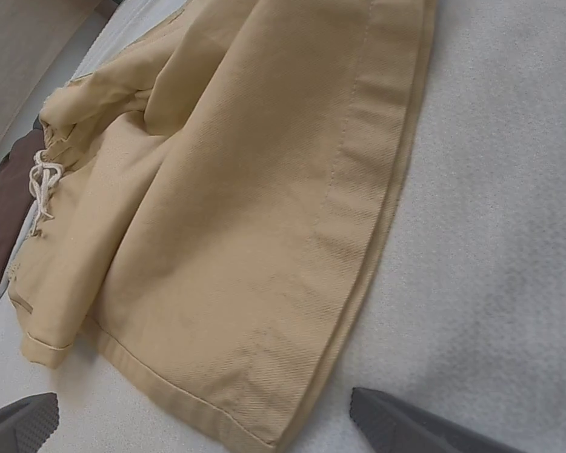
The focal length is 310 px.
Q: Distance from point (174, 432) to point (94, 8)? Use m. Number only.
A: 1.489
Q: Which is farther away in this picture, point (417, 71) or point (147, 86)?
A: point (147, 86)
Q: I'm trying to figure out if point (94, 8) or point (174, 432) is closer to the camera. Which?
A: point (174, 432)
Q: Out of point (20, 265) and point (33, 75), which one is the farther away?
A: point (33, 75)
